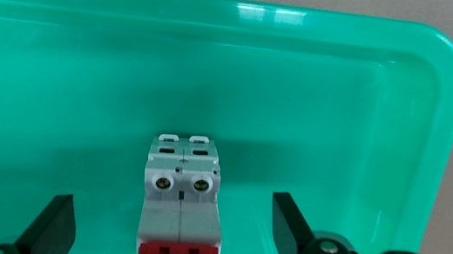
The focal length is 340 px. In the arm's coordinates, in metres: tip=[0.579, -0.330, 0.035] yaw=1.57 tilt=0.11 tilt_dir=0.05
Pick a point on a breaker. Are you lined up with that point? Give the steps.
Breaker: pixel (179, 234)
Spot straight below the gripper: (173, 199)
Error right in the image: about 0.004 m
Error up in the image: about 0.001 m
Image right, in the arm's axes = (cos(yaw), sin(yaw)) = (cos(1.57), sin(1.57)) = (0.001, 1.000)
Image up, in the arm's axes = (-sin(yaw), cos(yaw)) = (-1.000, 0.001)
Move = error right * image right + error up * image up = 0.004 * (0.001, 1.000) + 0.001 * (-1.000, 0.001) = (-0.001, 0.004) m
New position = tip + move = (0.579, -0.330) + (-0.001, 0.004) = (0.578, -0.326) m
Length of the move = sqrt((-0.001)^2 + 0.004^2) = 0.004 m
Lined up (within 0.02 m)? 0.004 < 0.02, so yes
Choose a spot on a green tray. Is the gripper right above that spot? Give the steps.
Green tray: pixel (50, 79)
Spot straight below the gripper: (173, 199)
Error right in the image: about -0.068 m
Error up in the image: about 0.052 m
Image right, in the arm's axes = (cos(yaw), sin(yaw)) = (cos(1.57), sin(1.57)) = (0.001, 1.000)
Image up, in the arm's axes = (-sin(yaw), cos(yaw)) = (-1.000, 0.001)
Move = error right * image right + error up * image up = -0.068 * (0.001, 1.000) + 0.052 * (-1.000, 0.001) = (-0.052, -0.068) m
New position = tip + move = (0.579, -0.330) + (-0.052, -0.068) = (0.527, -0.398) m
Length of the move = sqrt((-0.052)^2 + (-0.068)^2) = 0.086 m
Lined up (within 0.02 m)? 0.086 >= 0.02, so no
